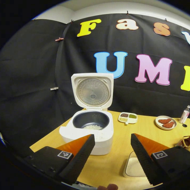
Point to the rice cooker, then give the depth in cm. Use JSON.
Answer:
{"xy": [90, 132], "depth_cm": 30.2}

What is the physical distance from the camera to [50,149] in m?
0.073

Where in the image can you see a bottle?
[185, 114]

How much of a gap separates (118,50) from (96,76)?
18.61 inches

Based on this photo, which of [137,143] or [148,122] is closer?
[137,143]

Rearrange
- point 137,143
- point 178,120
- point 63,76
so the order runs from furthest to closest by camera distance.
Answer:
point 63,76, point 178,120, point 137,143

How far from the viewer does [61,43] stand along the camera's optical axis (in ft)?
2.710

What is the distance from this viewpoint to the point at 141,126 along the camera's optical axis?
0.522 m

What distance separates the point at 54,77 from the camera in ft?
3.065

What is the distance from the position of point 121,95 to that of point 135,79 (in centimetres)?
22.1

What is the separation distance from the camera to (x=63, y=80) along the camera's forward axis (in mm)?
958

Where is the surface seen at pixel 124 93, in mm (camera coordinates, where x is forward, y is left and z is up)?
(756, -274, 16)

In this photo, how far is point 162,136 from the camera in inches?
14.12

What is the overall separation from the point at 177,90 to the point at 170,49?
47.9cm

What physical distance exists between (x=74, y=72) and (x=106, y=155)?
0.880 metres

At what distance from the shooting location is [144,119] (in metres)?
0.601

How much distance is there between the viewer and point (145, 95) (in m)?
0.680

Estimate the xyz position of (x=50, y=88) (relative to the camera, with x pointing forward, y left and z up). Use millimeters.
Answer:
(912, 543, 84)

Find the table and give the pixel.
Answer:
(116, 161)

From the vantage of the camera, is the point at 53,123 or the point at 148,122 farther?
the point at 53,123

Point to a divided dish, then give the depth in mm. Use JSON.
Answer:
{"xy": [127, 117], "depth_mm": 644}

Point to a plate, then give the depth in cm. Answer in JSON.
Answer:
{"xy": [166, 123], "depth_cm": 46.4}

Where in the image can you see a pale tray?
(133, 166)
